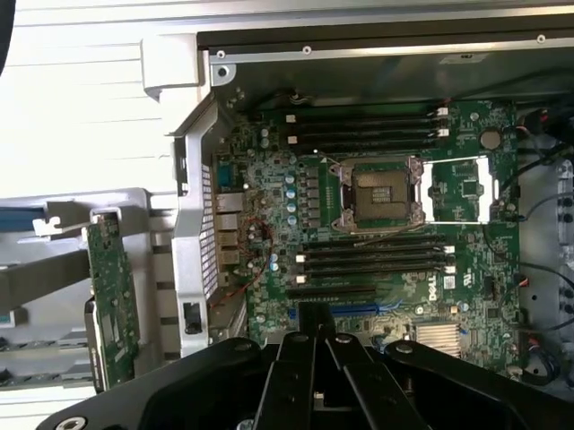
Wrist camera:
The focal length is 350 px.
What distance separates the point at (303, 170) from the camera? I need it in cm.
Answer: 35.5 cm.
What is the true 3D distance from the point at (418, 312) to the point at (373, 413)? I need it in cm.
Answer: 32.0 cm.
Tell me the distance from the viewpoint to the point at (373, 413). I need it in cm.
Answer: 7.0 cm.
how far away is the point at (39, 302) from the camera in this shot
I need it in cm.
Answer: 37.4 cm.
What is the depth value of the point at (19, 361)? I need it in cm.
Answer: 37.2 cm.
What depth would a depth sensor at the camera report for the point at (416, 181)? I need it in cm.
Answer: 35.1 cm.
